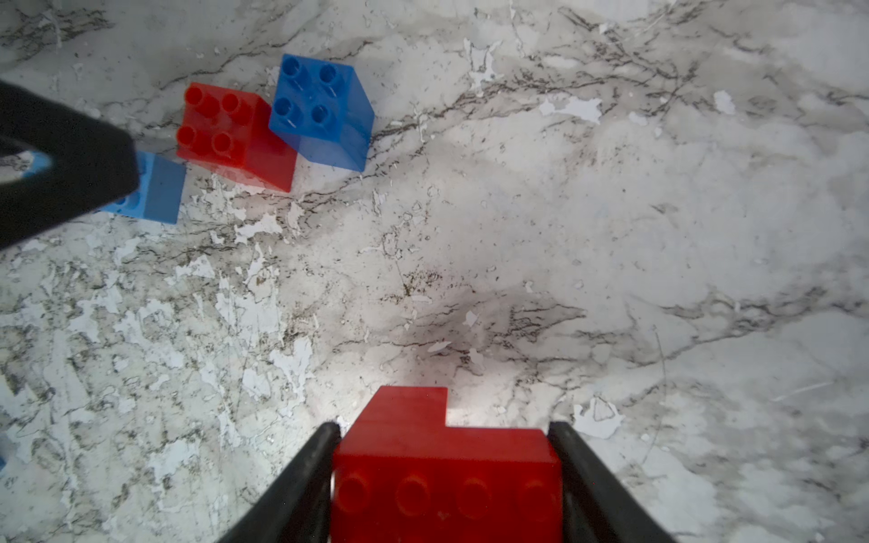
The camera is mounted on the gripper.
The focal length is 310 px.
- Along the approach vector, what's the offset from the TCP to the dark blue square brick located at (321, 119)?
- 8.2 cm
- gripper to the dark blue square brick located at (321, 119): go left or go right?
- left
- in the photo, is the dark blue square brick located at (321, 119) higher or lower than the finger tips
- higher
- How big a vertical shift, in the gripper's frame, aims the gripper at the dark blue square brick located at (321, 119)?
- up by 8.3 cm
